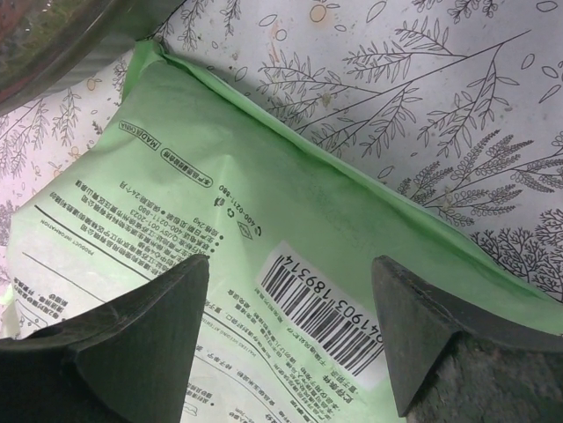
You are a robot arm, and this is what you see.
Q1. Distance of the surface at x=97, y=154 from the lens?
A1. 0.186 m

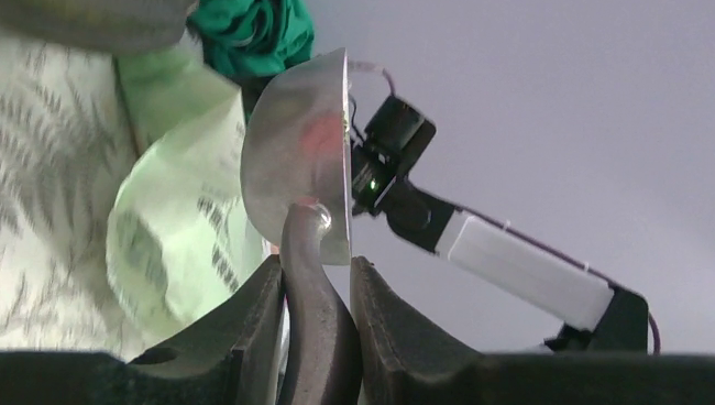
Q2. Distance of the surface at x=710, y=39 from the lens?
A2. 0.731 m

